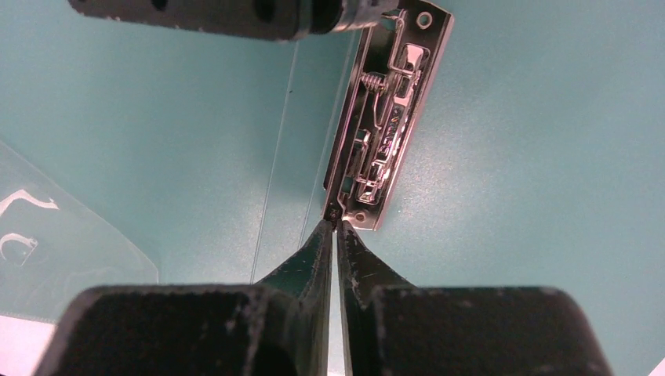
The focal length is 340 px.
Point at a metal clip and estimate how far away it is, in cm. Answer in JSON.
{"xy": [400, 48], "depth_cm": 12.9}
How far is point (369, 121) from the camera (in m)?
0.140
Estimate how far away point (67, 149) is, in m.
0.150
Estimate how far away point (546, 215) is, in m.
0.164
